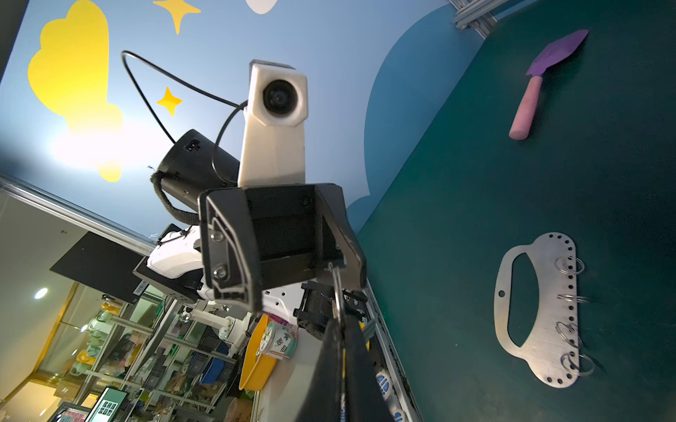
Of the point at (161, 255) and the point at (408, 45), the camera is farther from the point at (408, 45).
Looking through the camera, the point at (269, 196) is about 15.7 centimeters away.
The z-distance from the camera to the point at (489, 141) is 45.1 centimeters.
